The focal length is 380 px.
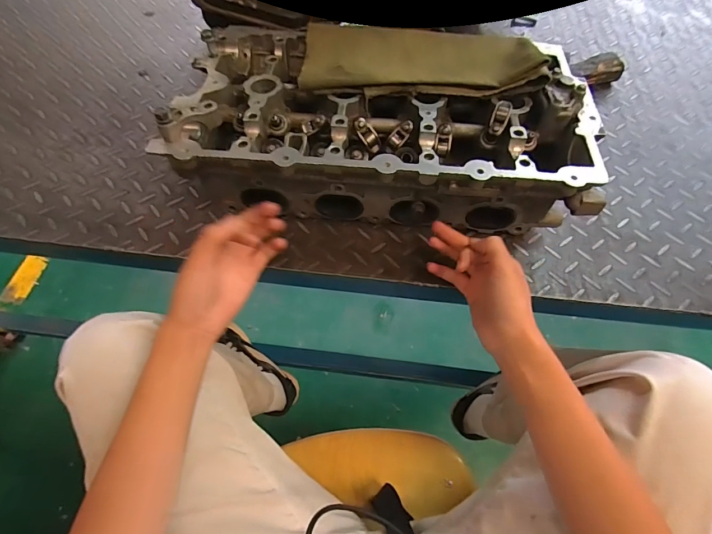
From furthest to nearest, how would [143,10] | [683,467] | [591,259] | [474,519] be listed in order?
[143,10] → [591,259] → [474,519] → [683,467]

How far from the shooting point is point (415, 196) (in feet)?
1.427

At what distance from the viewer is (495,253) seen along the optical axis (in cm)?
36.0

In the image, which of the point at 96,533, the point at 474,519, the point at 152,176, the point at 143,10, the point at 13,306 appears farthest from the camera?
the point at 13,306

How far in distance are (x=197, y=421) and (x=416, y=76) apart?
1.436 feet

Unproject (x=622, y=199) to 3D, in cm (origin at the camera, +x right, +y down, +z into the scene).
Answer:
(37.0, -9.4, 52.2)

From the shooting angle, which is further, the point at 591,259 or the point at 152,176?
the point at 152,176

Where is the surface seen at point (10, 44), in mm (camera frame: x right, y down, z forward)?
(-613, -394, 666)

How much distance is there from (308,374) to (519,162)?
85.1 cm

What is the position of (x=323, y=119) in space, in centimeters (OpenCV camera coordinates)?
(-3.5, -16.0, 40.6)

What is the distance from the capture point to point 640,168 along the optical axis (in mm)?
549

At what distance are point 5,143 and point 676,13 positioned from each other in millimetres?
1228

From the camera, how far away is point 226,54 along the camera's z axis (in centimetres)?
47.8

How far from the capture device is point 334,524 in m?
0.450

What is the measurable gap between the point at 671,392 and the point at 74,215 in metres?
0.703

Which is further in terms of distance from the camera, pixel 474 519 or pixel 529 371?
pixel 474 519

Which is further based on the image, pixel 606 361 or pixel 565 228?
pixel 565 228

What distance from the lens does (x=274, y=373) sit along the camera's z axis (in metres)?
0.765

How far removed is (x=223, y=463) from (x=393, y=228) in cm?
33.3

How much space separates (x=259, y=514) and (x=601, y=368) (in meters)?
0.406

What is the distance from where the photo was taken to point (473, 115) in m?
0.460

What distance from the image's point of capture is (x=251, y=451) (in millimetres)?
433

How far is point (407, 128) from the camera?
1.309 feet
